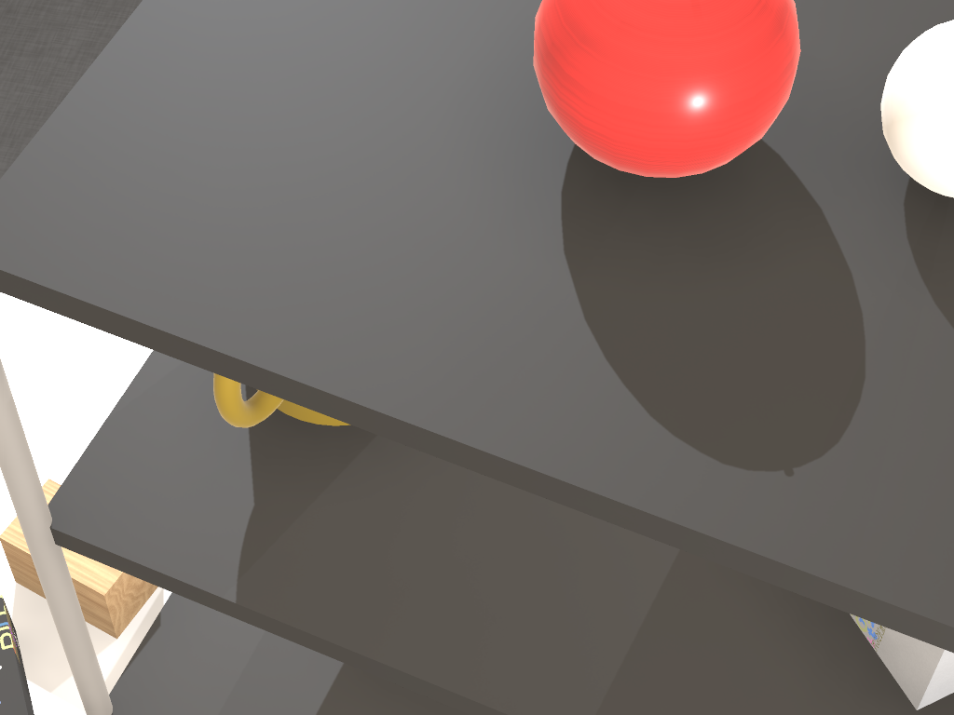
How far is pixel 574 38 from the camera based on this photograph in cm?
56.1

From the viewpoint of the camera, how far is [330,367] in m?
0.561

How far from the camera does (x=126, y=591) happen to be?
86.9 centimetres

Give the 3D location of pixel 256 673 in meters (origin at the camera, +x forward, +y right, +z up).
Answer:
(0.860, -0.101, -0.145)

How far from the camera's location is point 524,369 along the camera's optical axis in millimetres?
561

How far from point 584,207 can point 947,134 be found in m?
0.114

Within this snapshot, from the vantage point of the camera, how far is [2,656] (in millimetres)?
837

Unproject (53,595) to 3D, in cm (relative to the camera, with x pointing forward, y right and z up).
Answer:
(75.1, -16.9, -9.5)

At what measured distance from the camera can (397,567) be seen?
70.7 cm

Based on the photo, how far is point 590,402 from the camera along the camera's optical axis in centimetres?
55.4

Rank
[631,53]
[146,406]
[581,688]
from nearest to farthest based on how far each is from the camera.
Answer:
[631,53] → [581,688] → [146,406]

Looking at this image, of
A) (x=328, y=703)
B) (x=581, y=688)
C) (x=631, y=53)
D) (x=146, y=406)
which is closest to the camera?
(x=631, y=53)

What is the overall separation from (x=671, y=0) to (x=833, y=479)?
0.147 meters

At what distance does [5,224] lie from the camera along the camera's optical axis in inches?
23.30

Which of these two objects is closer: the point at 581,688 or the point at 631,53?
the point at 631,53

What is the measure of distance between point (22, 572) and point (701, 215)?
43.0cm

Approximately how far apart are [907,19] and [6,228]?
314mm

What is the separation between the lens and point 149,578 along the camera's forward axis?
2.339 feet

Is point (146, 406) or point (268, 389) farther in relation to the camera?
point (146, 406)

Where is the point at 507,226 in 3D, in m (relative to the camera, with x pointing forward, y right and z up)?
(0.594, 0.010, 0.041)

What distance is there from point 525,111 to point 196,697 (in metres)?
0.358

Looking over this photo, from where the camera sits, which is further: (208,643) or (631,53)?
(208,643)

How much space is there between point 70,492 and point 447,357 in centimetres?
22.5
